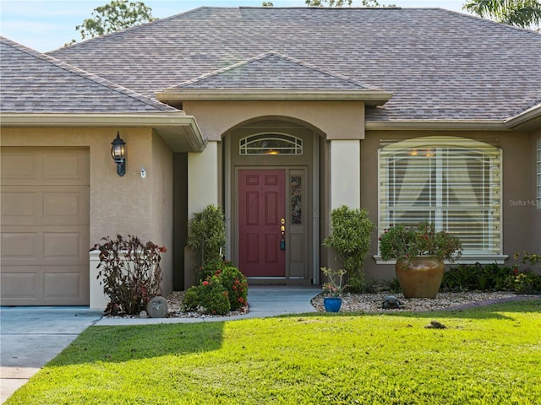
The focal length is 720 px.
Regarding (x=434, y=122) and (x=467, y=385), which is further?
(x=434, y=122)

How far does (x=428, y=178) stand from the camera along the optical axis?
13289 mm

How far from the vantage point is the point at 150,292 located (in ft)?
32.3

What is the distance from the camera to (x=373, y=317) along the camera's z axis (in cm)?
872

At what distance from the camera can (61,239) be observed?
34.4 feet

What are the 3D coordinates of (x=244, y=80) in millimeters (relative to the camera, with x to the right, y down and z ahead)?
(-459, -2175, 12750)

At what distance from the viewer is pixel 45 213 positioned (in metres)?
10.5

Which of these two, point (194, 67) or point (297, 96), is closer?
point (297, 96)

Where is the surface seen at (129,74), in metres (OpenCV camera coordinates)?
(-2.87, -2.61, 14.59)

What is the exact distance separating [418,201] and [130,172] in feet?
18.4

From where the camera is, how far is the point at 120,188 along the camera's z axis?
10344mm

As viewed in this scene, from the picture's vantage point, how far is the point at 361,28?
17.2 m

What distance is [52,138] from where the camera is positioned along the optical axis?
33.9 ft

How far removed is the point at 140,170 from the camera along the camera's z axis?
10328 mm

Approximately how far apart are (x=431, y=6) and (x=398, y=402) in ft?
49.7

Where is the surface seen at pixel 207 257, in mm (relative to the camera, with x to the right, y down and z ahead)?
(-1088, 956, 12367)

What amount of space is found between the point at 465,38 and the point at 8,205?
433 inches

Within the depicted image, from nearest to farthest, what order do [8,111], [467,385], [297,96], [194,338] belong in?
1. [467,385]
2. [194,338]
3. [8,111]
4. [297,96]

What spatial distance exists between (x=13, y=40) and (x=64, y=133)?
106 inches

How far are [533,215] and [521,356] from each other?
715cm

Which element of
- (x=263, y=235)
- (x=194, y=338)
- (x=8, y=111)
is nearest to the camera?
(x=194, y=338)

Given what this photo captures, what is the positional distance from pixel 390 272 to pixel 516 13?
49.8ft

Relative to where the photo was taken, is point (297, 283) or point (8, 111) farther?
point (297, 283)
